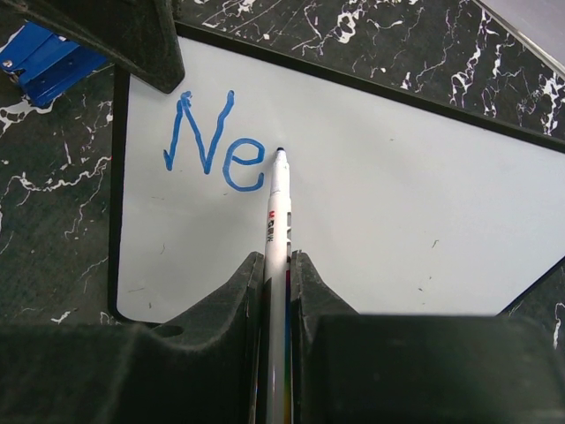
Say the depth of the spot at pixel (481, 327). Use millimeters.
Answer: 32 millimeters.
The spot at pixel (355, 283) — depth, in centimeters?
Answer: 26.0 centimeters.
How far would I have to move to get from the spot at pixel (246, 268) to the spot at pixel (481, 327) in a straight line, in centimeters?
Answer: 9.6 centimeters.
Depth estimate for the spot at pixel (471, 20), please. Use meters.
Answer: 0.492 meters.
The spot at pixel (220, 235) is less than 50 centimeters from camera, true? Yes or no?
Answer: Yes.
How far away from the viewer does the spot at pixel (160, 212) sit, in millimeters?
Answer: 210 millimeters.
